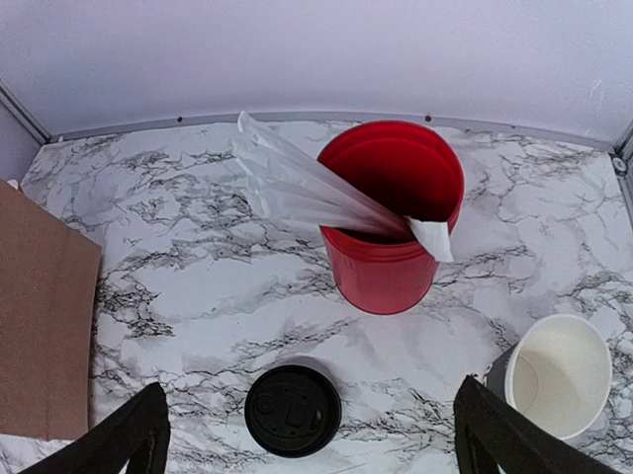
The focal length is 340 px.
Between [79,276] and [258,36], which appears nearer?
[79,276]

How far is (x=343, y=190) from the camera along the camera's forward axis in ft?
0.722

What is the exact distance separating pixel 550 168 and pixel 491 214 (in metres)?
0.128

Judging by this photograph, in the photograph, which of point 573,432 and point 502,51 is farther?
point 502,51

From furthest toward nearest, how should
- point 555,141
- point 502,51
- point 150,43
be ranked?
point 150,43 > point 555,141 > point 502,51

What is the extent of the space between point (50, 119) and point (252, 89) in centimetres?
52.9

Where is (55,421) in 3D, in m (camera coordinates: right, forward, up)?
(-0.264, 0.252, -0.196)

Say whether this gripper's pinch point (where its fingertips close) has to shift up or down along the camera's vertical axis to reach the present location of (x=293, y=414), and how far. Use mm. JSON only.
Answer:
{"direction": "down", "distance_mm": 106}

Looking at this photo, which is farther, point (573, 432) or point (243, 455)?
point (243, 455)

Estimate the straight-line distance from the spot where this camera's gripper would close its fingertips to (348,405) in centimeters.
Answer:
22.5

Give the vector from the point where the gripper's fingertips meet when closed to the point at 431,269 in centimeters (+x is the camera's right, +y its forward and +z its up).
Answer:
(9.8, 16.8, 2.4)

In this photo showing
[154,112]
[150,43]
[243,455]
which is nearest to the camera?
[243,455]

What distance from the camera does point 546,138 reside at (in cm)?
38.9

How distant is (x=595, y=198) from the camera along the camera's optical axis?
33.3 centimetres

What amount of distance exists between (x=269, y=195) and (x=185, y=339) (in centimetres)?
25.9

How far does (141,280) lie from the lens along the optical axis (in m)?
0.391

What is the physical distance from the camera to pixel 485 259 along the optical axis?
33.1 centimetres

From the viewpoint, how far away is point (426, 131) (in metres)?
0.232

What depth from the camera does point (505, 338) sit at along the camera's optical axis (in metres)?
0.288

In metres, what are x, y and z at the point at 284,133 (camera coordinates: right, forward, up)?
(-0.033, 0.465, 0.141)

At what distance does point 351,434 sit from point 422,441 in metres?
0.067

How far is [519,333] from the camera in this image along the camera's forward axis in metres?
0.287

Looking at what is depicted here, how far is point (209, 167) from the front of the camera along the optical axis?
1.509 feet

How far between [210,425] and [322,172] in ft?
0.884

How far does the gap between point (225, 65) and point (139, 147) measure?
0.672 feet

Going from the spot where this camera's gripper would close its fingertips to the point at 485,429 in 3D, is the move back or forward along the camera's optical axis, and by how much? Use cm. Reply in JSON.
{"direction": "back", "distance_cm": 2.1}

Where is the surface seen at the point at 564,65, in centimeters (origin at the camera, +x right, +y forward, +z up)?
(32.8, 31.3, 21.6)
